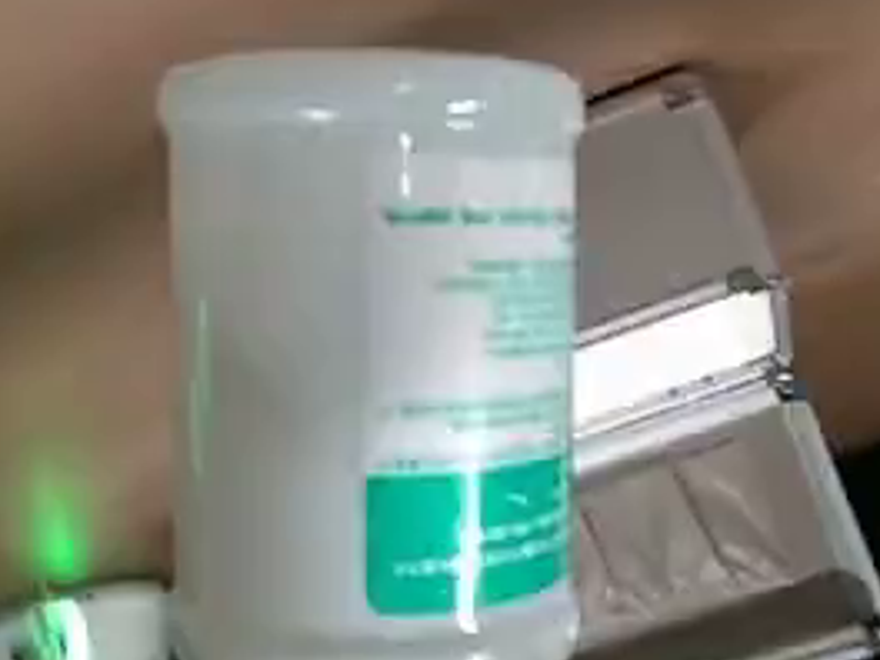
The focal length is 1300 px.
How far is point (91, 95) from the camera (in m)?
0.508
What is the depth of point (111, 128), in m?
0.532
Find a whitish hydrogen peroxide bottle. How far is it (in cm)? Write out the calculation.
Position in the image: (375, 611)
Endpoints: (178, 530), (568, 530)
Size in pixels = 568 − 178 = 390 px
Actual size ≈ 4.0 cm
Depth = focal length × actual size ÷ size in pixels = 1300 × 4.0 ÷ 390 = 13.3 cm
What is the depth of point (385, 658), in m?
0.122
